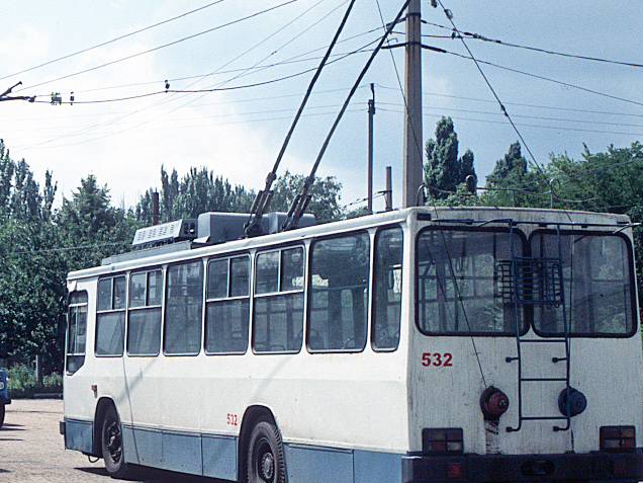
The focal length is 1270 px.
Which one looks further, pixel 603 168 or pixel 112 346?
pixel 603 168

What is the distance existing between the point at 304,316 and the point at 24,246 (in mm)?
44846

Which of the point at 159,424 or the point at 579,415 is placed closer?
the point at 579,415

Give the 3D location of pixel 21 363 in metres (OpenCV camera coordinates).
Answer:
(-13.73, 5.56, 57.08)

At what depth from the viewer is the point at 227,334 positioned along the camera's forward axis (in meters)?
13.6

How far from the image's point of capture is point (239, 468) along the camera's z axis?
1318cm

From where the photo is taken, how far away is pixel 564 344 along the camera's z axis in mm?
10851

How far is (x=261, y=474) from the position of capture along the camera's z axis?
12877 mm

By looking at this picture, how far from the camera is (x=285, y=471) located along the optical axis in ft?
40.1

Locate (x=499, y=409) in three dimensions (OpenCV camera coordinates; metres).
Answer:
(1.45, 1.37, 10.45)

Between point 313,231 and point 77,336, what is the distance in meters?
7.20

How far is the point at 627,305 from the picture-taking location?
11245mm

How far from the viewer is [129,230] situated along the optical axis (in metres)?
61.4

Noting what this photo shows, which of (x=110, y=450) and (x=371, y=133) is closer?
(x=110, y=450)

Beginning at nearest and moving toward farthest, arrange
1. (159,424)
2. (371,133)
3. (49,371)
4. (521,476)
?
(521,476), (159,424), (371,133), (49,371)

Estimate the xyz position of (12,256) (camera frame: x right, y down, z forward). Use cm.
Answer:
(-1376, 66, 5561)

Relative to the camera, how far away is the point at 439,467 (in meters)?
10.1

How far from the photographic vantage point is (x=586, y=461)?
1062 centimetres

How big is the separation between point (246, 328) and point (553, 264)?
11.8 ft

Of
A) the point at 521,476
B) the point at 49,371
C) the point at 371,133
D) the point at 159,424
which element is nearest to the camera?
the point at 521,476

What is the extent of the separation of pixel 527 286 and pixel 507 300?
0.75 ft

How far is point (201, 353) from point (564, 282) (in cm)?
463

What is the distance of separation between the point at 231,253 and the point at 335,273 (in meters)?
2.32
